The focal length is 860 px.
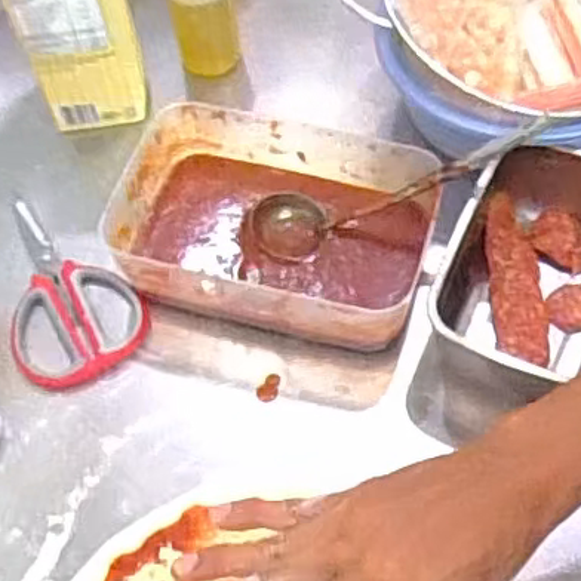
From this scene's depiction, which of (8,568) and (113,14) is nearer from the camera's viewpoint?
(8,568)

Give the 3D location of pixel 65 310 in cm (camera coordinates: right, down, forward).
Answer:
(-16.1, 1.5, 62.8)

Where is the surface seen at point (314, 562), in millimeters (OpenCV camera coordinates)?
(12, 132, 413)

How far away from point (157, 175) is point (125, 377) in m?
0.148

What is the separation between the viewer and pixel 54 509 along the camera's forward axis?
55.6 centimetres

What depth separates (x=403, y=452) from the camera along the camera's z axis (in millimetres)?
556

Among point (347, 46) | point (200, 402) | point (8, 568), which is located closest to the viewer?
point (8, 568)

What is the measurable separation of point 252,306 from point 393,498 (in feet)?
0.687

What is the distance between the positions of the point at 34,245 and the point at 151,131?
0.395ft

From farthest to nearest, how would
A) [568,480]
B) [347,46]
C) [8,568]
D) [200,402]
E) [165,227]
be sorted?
[347,46] → [165,227] → [200,402] → [8,568] → [568,480]

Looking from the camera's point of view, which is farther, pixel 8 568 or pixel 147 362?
pixel 147 362

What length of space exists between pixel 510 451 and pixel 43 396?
33.6cm

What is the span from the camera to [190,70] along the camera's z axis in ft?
2.428

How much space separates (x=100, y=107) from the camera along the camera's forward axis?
2.319 ft

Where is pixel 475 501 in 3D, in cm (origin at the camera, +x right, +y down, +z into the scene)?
(8.8, 10.1, 40.1)

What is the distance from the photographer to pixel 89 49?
65.7 cm

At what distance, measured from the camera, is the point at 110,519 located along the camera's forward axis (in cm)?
54.8

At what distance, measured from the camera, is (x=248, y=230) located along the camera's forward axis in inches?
24.77

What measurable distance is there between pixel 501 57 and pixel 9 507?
1.486 feet

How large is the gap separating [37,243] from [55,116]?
4.88 inches

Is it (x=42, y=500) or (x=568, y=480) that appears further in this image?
(x=42, y=500)

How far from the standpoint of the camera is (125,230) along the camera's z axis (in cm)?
62.8

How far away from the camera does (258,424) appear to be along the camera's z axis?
57.8 cm
